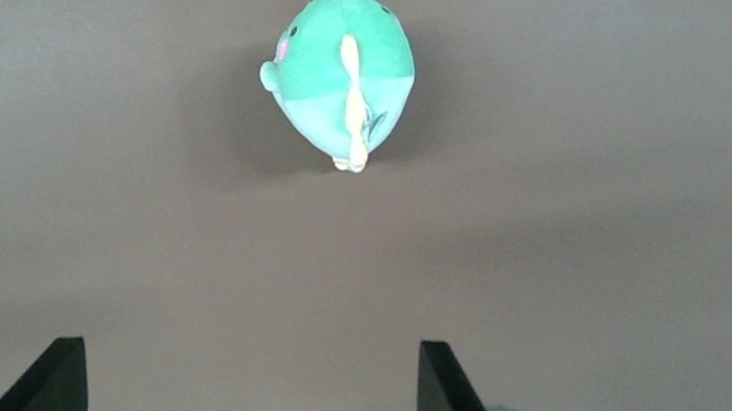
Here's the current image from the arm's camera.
(1) Shift the hand to face the plush dinosaur: how much over and up or down?
Options: left by 0.044 m, down by 0.082 m | right by 0.044 m, up by 0.082 m | right by 0.044 m, down by 0.082 m | left by 0.044 m, up by 0.082 m
Solution: right by 0.044 m, up by 0.082 m
(2) Distance the end effector must still advance to come level with the plush dinosaur?
Options: 0.243 m | 0.464 m
Solution: 0.243 m
